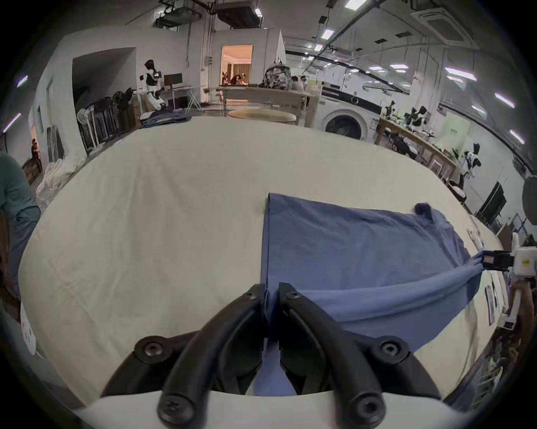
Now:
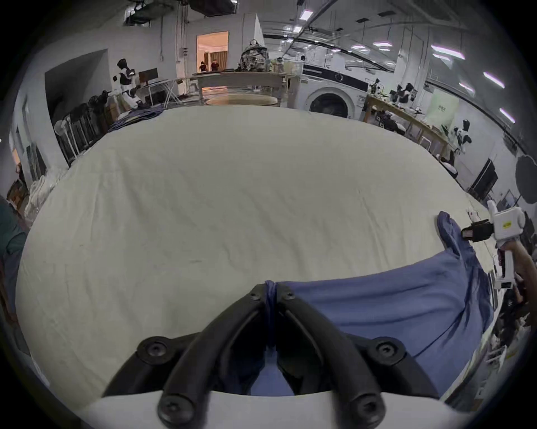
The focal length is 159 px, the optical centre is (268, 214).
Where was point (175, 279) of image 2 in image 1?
[205, 253]
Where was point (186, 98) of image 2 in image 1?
[207, 106]
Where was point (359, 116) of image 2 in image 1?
[371, 139]
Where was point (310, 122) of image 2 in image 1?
[325, 141]
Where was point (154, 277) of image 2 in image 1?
[186, 250]
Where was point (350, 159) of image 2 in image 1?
[356, 177]
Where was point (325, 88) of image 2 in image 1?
[342, 110]
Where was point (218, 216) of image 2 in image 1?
[244, 210]
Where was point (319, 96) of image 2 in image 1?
[335, 117]
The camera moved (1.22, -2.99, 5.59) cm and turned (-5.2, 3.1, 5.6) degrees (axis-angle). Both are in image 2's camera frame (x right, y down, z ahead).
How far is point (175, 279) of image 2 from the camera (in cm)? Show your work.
Same point in image 1: (205, 253)
Lens distortion: too large to triangulate
Depth ~ 15.2 cm
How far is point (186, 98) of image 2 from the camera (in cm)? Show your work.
Same point in image 1: (207, 106)
Lens distortion: too large to triangulate
Depth ~ 356.1 cm
